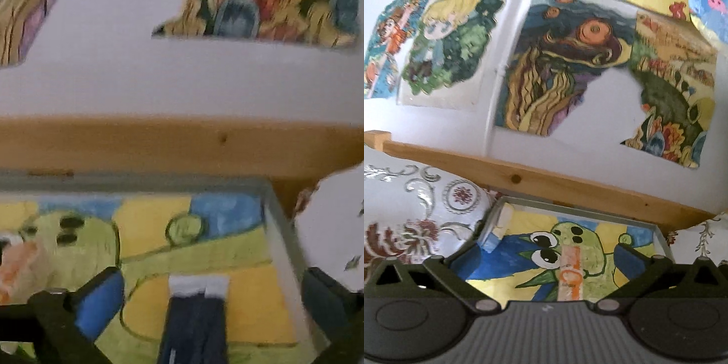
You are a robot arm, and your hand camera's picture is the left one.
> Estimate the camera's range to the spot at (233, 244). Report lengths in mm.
approximately 310 mm
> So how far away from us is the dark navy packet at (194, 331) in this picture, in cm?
approximately 19.7 cm
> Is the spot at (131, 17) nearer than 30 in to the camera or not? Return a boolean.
true
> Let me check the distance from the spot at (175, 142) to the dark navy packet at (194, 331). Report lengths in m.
approximately 0.195 m
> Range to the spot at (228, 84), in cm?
approximately 39.9 cm
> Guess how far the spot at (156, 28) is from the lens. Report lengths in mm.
approximately 389 mm
